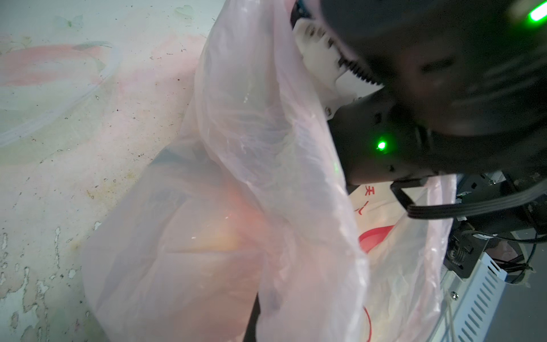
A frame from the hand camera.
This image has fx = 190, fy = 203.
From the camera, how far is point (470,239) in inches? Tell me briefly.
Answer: Point (470,239) sits 11.3 inches from the camera.
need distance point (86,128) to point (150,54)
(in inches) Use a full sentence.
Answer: The direct distance between point (86,128) and point (150,54) works out to 6.4 inches.
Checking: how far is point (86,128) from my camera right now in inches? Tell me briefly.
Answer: The camera is separated from point (86,128) by 10.4 inches.
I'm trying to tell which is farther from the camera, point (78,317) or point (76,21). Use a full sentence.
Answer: Of point (78,317) and point (76,21), the one farther from the camera is point (76,21).
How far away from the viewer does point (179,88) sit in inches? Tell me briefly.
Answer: Point (179,88) appears at a camera distance of 12.5 inches.
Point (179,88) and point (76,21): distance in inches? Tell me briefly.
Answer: Point (179,88) and point (76,21) are 8.6 inches apart.
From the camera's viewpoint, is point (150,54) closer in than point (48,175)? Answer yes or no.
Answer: no
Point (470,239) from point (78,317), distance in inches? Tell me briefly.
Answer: From point (470,239) to point (78,317) it is 19.9 inches.
